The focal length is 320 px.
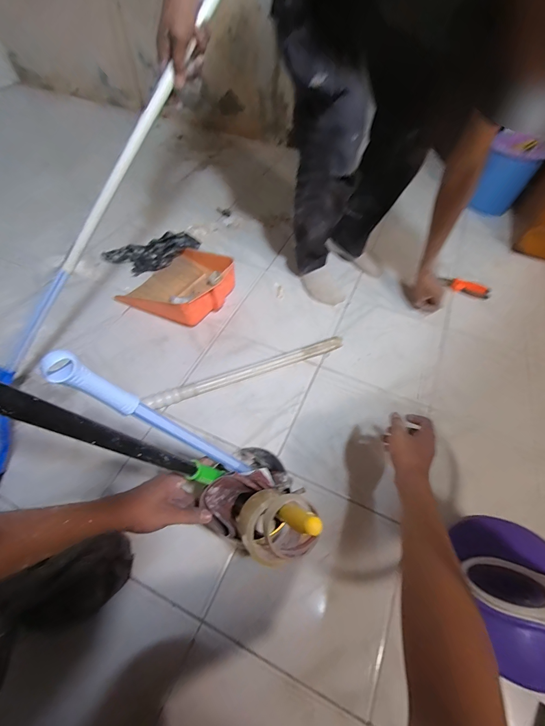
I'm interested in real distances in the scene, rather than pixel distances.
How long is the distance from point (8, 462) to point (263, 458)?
569 mm

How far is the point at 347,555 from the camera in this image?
614mm

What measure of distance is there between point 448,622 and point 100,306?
1.048m

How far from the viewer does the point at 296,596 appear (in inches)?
23.19

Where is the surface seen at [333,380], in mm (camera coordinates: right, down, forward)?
(164, 46, 849)

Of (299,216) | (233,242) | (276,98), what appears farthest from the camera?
(276,98)

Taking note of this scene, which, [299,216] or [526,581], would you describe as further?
[299,216]

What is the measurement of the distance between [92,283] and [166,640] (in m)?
1.000

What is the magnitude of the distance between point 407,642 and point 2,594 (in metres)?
0.544

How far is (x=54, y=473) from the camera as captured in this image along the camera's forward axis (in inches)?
27.66

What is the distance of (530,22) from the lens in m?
0.535

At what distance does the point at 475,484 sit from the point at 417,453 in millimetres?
316

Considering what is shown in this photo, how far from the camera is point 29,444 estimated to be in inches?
28.80

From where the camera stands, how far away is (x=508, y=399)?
2.870ft

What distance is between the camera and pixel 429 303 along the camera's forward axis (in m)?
0.974

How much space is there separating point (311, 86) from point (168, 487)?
74.6 centimetres

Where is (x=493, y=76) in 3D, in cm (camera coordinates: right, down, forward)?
(43.3, -56.2, 61.9)

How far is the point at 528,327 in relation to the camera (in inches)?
39.52

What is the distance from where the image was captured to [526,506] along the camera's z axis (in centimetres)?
67.1

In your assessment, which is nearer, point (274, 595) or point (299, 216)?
point (274, 595)

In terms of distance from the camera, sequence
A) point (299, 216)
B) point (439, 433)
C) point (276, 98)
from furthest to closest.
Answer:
point (276, 98), point (299, 216), point (439, 433)

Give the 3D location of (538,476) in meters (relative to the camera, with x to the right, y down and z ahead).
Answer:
(0.614, 0.262, 0.729)

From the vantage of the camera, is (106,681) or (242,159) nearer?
(106,681)
